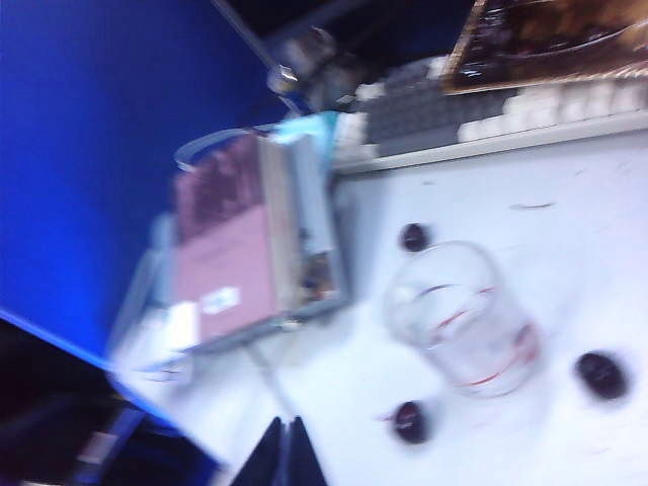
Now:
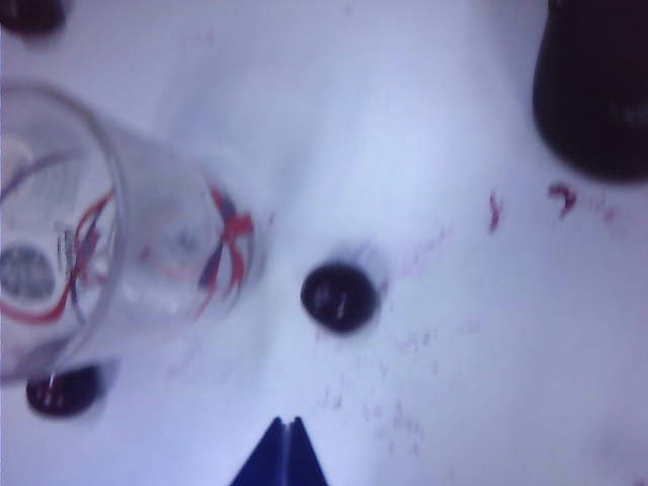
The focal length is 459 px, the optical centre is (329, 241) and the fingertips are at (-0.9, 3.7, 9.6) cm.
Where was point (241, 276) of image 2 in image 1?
[532, 360]
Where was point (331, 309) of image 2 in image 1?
[595, 373]
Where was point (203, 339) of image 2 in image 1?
[500, 407]
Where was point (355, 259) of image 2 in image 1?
[611, 359]
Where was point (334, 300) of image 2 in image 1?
[597, 367]
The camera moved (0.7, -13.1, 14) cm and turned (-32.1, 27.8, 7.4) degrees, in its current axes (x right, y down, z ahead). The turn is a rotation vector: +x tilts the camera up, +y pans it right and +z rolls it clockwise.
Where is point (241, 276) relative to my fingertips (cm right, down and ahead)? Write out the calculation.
In image 1: (532, 360)
Lens distortion: small
Without the rotation = (532, 360) rotated by (32.1, -27.8, -7.4) degrees = (290, 80)
Shift in y = 80 - 276 = -196 px
Pixels from centre = 80 - 241 = -161 px
Depth = (focal length * move down - pixels from centre * move ahead) / shift = (459 * (-13.1) - (-161) * 14) / (-196) = (-6012.9 - (-2254)) / (-196) = -3758.9 / (-196) = 19.2 cm
Right of the camera = (x - centre x) * depth / focal length = (241 - 329) * 19.2 / 459 = -3.7 cm
Down from the camera = (y - centre y) * depth / focal length = (276 - 241) * 19.2 / 459 = 1.5 cm
From the fingertips = (right, down, depth) - fingertips = (-3.7, 1.5, 19.2) - (-0.9, 3.7, 9.6) = (-2.8, -2.2, 9.6) cm
Between the fingers? no
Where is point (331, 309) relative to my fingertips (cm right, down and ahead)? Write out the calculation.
In image 1: (595, 373)
Lens distortion: small
Without the rotation = (595, 373) rotated by (32.1, -27.8, -7.4) degrees = (342, 86)
Shift in y = 86 - 309 = -223 px
Pixels from centre = 86 - 241 = -155 px
Depth = (focal length * move down - pixels from centre * move ahead) / shift = (459 * (-13.1) - (-155) * 14) / (-223) = (-6012.9 - (-2170)) / (-223) = -3842.9 / (-223) = 17.2 cm
Right of the camera = (x - centre x) * depth / focal length = (331 - 329) * 17.2 / 459 = 0.1 cm
Down from the camera = (y - centre y) * depth / focal length = (309 - 241) * 17.2 / 459 = 2.5 cm
From the fingertips = (right, down, depth) - fingertips = (0.1, 2.5, 17.2) - (-0.9, 3.7, 9.6) = (1.0, -1.2, 7.6) cm
Between the fingers? no
